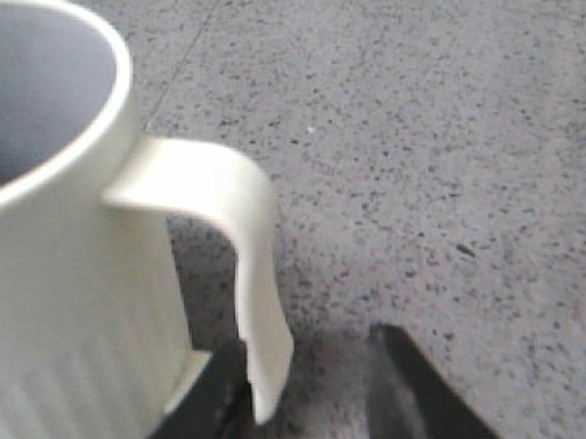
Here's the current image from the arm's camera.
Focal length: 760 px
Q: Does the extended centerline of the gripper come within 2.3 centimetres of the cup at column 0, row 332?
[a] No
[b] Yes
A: [a] No
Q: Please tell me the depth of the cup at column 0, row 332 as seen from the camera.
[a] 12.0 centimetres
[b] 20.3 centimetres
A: [a] 12.0 centimetres
